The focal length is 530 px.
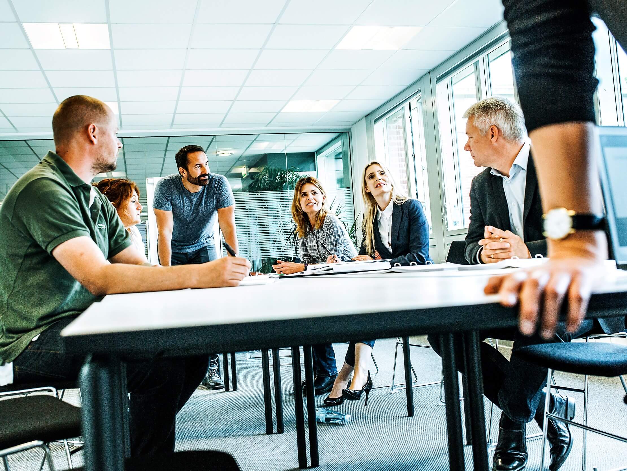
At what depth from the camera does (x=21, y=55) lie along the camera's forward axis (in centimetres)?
438

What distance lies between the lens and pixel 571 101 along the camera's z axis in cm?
55

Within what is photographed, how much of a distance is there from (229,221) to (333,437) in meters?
1.88

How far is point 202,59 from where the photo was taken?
4730mm

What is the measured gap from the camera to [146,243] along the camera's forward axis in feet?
23.4

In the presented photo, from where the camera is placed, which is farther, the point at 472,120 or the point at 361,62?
the point at 361,62

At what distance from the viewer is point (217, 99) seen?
19.4ft

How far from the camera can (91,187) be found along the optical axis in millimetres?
1714

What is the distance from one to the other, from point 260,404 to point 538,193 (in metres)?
1.85

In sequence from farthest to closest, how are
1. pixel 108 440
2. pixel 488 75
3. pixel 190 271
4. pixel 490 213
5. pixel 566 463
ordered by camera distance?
pixel 488 75 > pixel 490 213 > pixel 566 463 > pixel 190 271 > pixel 108 440

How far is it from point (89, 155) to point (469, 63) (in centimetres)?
418

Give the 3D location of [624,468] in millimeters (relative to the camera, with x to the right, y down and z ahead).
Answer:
(968, 727, 1663)

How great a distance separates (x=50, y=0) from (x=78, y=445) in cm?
289

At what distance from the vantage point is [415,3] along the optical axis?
13.2 ft

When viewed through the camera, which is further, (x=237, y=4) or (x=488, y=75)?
(x=488, y=75)

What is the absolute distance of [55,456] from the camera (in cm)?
223

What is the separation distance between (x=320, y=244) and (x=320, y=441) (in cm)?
163

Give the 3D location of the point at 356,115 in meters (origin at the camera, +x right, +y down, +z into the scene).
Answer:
(0.58, -1.60, 7.09)

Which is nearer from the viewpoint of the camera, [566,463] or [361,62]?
[566,463]

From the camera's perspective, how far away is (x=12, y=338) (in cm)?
142

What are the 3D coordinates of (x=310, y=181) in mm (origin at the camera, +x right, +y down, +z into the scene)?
(-23, -390, 3832)

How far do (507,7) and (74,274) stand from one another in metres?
1.20

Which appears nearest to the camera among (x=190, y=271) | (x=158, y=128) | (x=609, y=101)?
(x=190, y=271)
